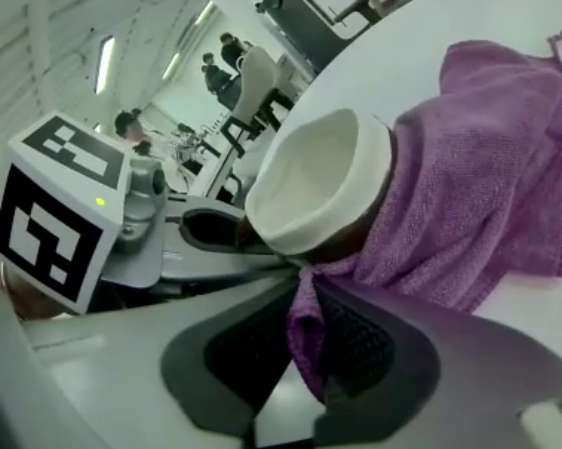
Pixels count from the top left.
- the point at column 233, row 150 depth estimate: 163.9 centimeters
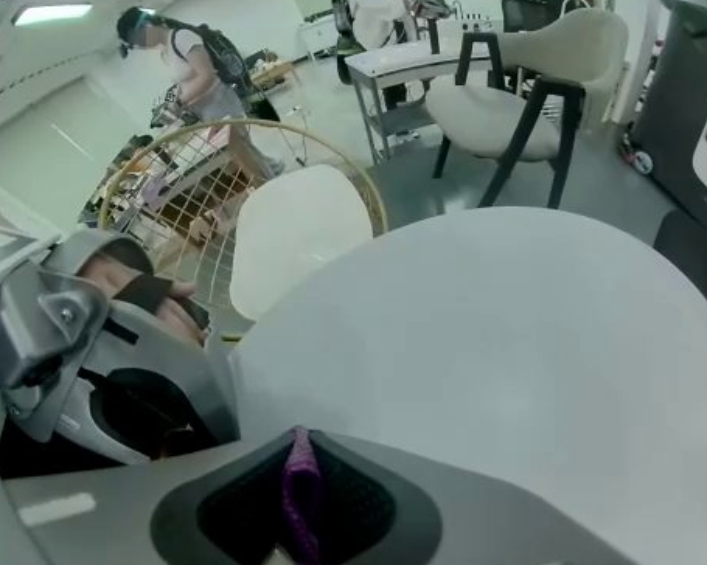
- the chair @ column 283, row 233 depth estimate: 48.8 centimeters
